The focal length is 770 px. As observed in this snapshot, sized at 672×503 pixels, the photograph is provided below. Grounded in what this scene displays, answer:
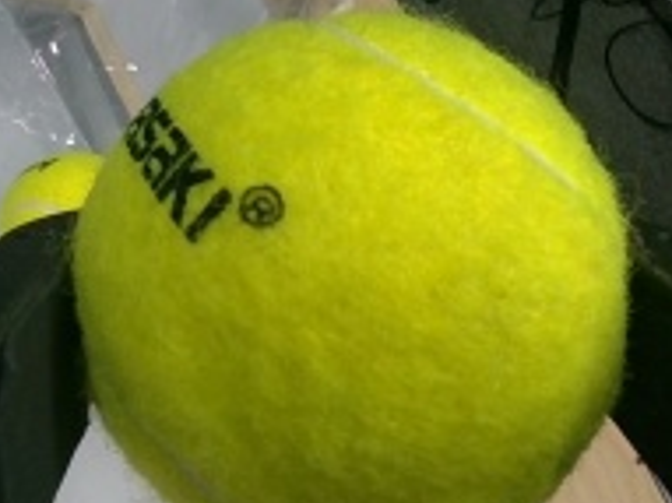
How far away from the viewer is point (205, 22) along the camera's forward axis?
437 mm

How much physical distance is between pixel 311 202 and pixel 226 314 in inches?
0.52

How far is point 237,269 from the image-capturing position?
0.071 m

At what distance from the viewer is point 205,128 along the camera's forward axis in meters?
0.077

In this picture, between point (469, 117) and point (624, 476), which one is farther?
point (624, 476)

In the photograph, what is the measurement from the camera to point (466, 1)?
1.494 m

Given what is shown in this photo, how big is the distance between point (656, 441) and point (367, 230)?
0.143 ft

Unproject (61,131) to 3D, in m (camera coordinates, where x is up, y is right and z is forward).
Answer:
(0.061, -0.140, 0.377)

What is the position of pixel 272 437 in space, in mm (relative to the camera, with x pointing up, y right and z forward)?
(-17, -6, 72)

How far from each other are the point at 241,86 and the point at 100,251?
0.023 m

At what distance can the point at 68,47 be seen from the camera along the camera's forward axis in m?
0.394

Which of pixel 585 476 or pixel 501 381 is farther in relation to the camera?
pixel 585 476

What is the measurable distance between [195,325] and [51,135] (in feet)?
1.098

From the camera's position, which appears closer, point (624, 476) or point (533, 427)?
point (533, 427)

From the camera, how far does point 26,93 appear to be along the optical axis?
377mm

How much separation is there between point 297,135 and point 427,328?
2.2 centimetres

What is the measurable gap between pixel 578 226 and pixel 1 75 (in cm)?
36.8

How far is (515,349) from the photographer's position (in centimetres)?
7.0

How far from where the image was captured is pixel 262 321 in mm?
71

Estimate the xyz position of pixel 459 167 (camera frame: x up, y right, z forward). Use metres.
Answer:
(0.008, 0.011, 0.071)

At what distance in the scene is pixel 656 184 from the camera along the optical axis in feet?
4.992
